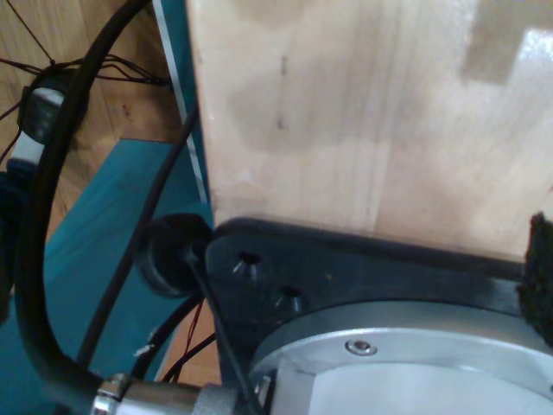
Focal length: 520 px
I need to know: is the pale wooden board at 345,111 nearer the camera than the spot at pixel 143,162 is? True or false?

True

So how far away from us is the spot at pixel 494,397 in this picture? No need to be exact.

13 centimetres

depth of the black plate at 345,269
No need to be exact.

13 centimetres

